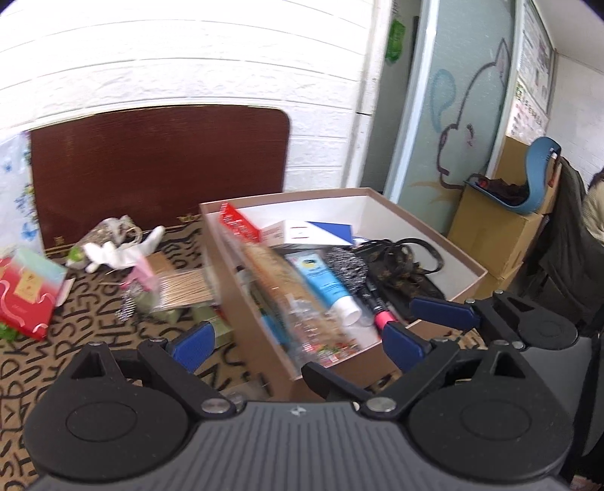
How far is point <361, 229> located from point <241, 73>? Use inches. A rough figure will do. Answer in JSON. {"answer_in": 15}
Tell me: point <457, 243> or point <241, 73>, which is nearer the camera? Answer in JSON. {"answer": "point <241, 73>"}
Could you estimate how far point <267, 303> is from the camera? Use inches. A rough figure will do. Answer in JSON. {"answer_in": 11}
